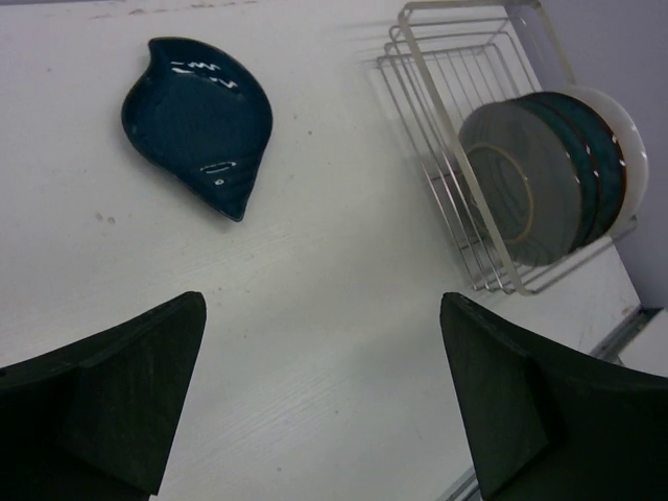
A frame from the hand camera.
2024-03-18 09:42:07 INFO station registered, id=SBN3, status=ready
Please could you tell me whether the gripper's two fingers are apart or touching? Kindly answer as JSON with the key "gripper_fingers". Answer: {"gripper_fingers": "apart"}
The rack near (449, 125) or the point at (196, 132), farther from camera? Reply in plain English. Answer: From the camera's viewpoint, the farther of the rack near (449, 125) and the point at (196, 132) is the rack near (449, 125).
Quick one: depth of the point at (70, 159), in centimeters? A rough figure will do. Reply in plain English. Answer: The image puts the point at (70, 159) at a depth of 40 centimetres.
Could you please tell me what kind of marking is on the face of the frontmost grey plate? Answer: A thin, light-coloured ring
please estimate depth for the point at (223, 94)
Answer in centimeters. A rough figure will do. Reply in plain English. Answer: The point at (223, 94) lies at roughly 45 centimetres from the camera.
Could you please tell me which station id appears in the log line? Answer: SBN3
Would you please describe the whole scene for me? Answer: A pale tabletop is seen from above, with a dark teal leaf-shaped dish lying on it and a wire rack holding several round plates at the upper right. Two dark gripper fingers reach in from the bottom corners of the view.
